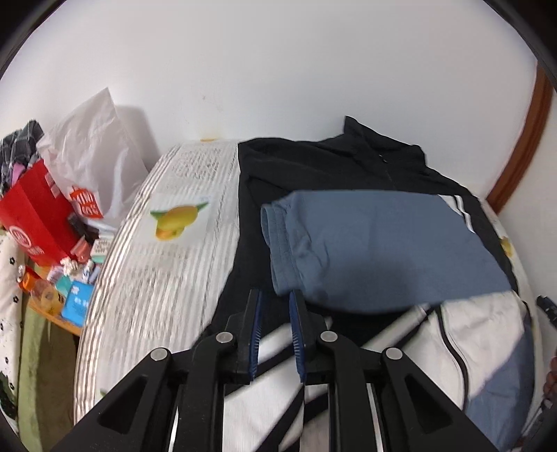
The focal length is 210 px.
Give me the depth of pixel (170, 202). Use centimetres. 27.3
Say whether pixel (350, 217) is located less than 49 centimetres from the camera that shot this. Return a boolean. true
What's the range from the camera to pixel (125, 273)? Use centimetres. 20.4
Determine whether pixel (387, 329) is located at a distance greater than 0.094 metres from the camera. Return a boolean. true
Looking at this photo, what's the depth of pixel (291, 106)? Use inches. 13.4
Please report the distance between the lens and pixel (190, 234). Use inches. 9.6
